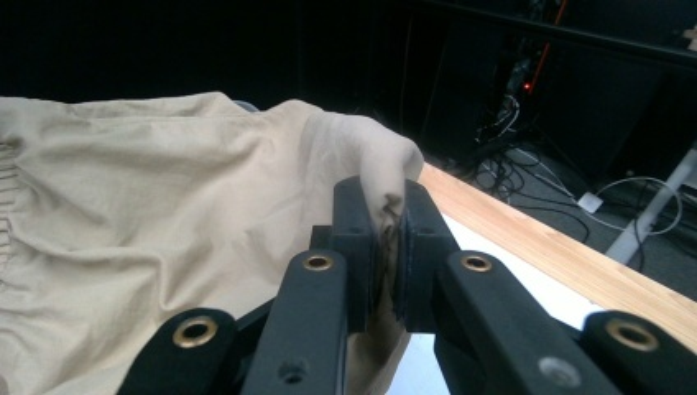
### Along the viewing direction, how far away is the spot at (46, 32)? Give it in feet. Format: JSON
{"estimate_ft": 2.1}

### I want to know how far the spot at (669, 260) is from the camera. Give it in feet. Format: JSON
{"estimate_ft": 4.2}

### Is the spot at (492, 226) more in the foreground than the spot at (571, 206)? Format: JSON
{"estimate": true}

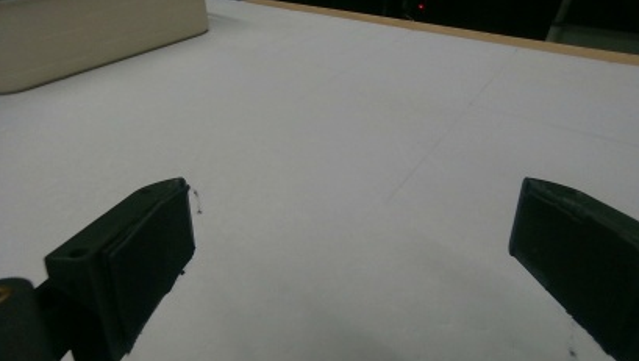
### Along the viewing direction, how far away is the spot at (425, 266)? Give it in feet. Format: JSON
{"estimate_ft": 0.5}

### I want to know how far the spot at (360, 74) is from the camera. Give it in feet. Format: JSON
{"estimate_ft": 1.0}

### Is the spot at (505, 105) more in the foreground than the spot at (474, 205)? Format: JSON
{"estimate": false}

